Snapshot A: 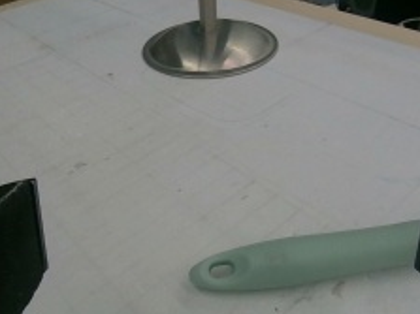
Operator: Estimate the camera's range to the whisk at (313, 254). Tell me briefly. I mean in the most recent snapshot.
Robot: 20.6 cm.
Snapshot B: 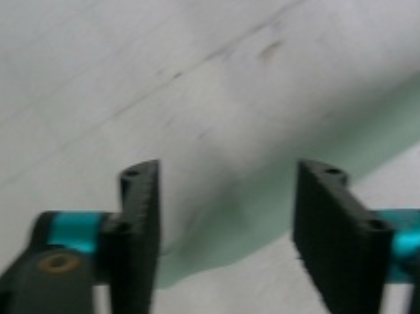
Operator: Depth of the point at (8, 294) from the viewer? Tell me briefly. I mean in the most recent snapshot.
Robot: The point at (8, 294) sits about 6.4 cm away.
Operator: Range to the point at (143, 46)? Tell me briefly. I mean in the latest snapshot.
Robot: It's about 15.5 cm away.
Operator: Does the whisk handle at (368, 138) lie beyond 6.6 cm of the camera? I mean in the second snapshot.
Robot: yes
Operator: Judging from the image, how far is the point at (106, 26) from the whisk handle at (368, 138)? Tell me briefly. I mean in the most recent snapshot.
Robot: ~10.7 cm
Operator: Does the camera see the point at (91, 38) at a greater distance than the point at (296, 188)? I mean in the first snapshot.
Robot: yes
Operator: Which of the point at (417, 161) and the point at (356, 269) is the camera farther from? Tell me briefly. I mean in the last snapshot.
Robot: the point at (417, 161)
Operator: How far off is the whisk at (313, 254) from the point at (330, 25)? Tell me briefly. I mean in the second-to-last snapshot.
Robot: Roughly 35.3 cm in a straight line.
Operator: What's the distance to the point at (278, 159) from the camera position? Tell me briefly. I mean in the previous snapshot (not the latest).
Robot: 29.9 cm or so.
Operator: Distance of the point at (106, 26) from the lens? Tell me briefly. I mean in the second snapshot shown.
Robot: It's 15.4 cm away.
